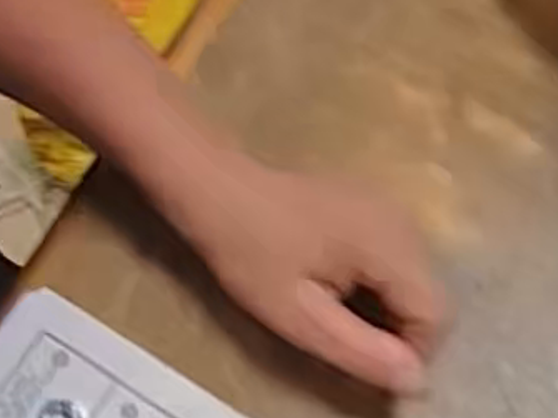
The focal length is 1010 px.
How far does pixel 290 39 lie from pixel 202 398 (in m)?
0.19

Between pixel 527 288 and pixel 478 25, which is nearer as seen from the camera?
pixel 527 288

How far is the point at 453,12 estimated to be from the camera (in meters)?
0.52

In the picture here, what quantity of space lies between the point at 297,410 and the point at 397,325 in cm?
7.1

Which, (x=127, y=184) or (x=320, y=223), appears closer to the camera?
(x=320, y=223)

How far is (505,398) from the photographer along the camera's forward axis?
1.430ft

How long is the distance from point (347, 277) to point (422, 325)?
35 millimetres

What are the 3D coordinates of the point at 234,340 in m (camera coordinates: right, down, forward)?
(-0.020, 0.059, 0.454)

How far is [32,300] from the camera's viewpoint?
437mm

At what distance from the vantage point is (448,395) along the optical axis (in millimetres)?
438

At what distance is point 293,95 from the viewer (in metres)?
0.50

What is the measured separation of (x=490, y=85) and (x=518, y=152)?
38 millimetres

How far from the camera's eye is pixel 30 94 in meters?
0.43

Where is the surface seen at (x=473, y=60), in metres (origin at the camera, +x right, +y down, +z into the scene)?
(0.096, -0.073, 0.506)

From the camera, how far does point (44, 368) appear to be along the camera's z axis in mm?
426

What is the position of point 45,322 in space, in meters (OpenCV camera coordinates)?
(-0.101, 0.049, 0.433)

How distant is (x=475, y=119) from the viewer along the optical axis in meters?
0.49

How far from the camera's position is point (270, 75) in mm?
503

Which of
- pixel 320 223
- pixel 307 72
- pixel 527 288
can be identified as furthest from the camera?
pixel 307 72

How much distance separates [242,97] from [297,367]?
13.7cm

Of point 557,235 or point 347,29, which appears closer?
point 557,235

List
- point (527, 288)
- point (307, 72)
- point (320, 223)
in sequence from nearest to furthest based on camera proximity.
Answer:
point (320, 223)
point (527, 288)
point (307, 72)

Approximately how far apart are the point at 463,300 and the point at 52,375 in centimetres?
18.4
